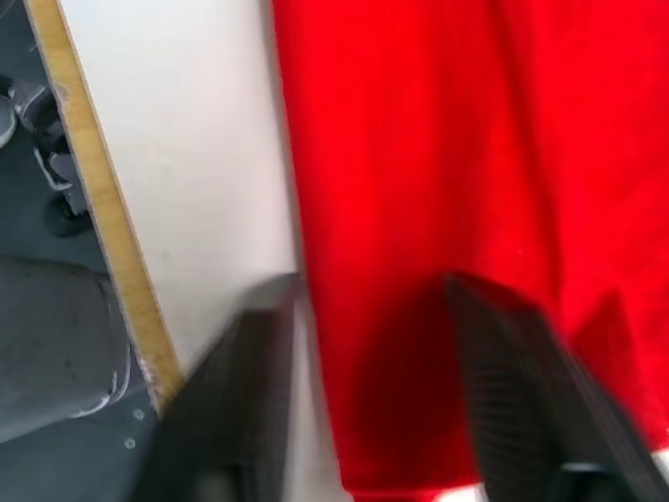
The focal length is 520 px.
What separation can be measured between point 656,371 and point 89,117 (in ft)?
0.39

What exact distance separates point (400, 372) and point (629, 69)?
0.07 meters

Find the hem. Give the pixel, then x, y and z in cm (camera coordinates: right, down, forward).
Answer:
(374,451), at (0.7, 3.6, 9.4)

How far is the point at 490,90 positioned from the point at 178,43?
6.2 cm

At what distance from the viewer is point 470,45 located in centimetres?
9.9

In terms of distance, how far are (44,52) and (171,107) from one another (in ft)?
0.09

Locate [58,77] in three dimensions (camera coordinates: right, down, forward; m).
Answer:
(-0.053, -0.033, 0.099)

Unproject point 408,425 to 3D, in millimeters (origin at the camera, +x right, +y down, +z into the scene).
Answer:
(13, 32, 95)

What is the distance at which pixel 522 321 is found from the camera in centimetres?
7.5

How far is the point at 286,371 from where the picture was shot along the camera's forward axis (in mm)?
83

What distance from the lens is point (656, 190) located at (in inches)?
3.87

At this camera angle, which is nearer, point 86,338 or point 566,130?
point 566,130

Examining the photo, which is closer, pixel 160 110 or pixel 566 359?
pixel 566 359

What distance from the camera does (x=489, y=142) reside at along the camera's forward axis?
0.322 ft

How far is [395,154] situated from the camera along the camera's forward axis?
0.10m

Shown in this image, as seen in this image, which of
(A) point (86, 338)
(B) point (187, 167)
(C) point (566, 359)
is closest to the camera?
(C) point (566, 359)

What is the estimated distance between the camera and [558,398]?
0.208 ft

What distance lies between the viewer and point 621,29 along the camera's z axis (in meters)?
0.10
